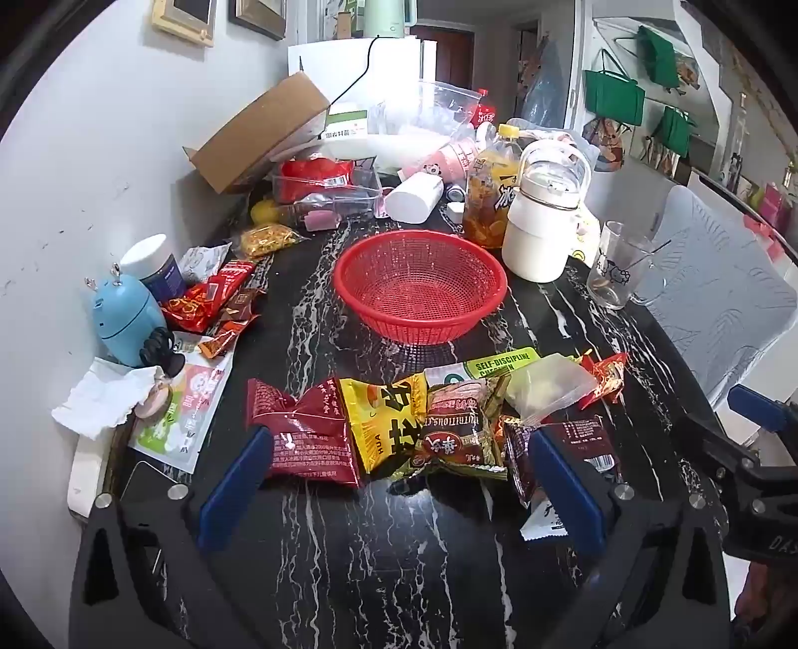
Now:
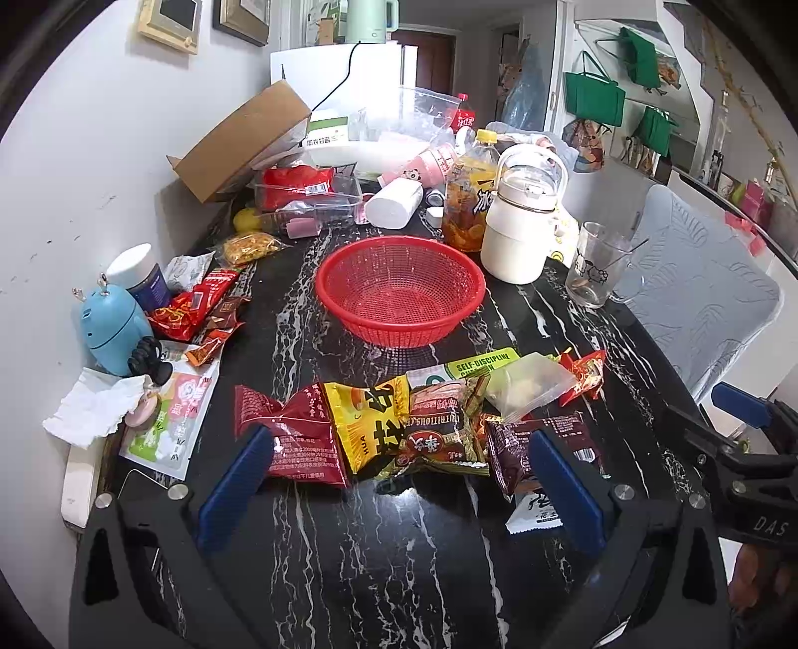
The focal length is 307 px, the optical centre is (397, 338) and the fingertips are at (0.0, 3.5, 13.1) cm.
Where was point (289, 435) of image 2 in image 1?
[302, 432]
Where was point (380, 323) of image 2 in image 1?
[398, 319]
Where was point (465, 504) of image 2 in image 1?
[480, 508]
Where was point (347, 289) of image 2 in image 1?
[366, 283]
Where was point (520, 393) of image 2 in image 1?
[541, 395]
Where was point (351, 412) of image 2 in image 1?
[366, 410]
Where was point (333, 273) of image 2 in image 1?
[352, 267]
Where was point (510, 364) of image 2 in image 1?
[531, 365]
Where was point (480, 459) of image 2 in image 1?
[498, 463]
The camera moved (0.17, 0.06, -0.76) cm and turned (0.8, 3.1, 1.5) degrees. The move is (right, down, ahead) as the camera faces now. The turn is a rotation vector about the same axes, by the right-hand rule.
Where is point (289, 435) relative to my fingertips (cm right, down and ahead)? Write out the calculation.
Same point in image 1: (302, 432)
Lens distortion: small
Without the rotation = (302, 432) rotated by (-0.8, -3.1, -1.5) degrees = (286, 441)
Disparity in y = 441 - 435 = 6 px, too small to triangulate
Estimated depth ≈ 20.5 cm
Right of the camera ≈ -7.8 cm
Down from the camera ≈ 7.0 cm
Offset = (right, down, depth) - fingertips = (-7.8, 7.0, 20.5) - (0.0, 3.5, 13.1) = (-7.8, 3.5, 7.4) cm
Between the fingers? no
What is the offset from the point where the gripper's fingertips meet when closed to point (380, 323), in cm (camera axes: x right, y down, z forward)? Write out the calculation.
Same point in image 1: (398, 319)
Lens distortion: small
Without the rotation = (398, 319) rotated by (-0.8, -3.1, -1.5) degrees = (381, 323)
Disparity in x = 381 - 380 = 1 px, too small to triangulate
Estimated depth ≈ 26.0 cm
Right of the camera = (x - centre x) · depth / focal length = (380 - 397) · 26.0 / 307 = -1.4 cm
Down from the camera = (y - centre y) · depth / focal length = (323 - 338) · 26.0 / 307 = -1.3 cm
Offset = (right, down, depth) - fingertips = (-1.4, -1.3, 26.0) - (0.0, 3.5, 13.1) = (-1.4, -4.8, 12.9) cm
Between the fingers? no
